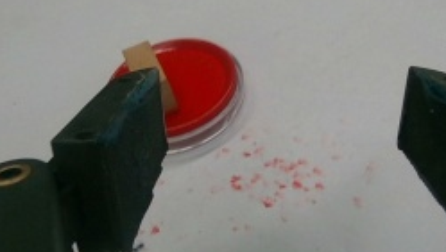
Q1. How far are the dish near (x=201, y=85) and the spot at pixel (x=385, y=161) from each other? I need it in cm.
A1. ~10 centimeters

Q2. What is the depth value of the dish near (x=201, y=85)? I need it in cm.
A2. ~22 centimeters

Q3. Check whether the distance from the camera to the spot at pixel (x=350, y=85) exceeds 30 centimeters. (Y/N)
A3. N

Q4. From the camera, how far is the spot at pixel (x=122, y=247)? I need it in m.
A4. ~0.08 meters

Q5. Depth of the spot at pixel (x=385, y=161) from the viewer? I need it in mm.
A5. ~178 millimeters

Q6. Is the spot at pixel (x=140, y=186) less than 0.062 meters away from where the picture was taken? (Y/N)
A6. N

